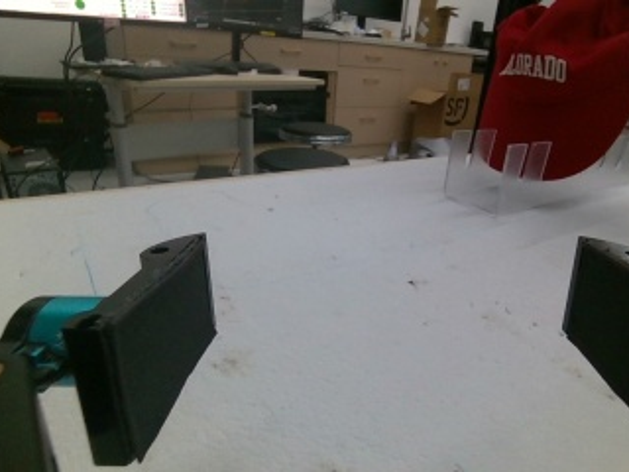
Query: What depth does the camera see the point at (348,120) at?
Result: 119.8 inches
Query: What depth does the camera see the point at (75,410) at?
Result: 6.7 inches
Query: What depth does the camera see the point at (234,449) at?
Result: 6.1 inches
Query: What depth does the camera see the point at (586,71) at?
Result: 14.6 inches
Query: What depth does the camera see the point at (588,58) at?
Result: 14.7 inches
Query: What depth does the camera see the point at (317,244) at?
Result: 12.6 inches
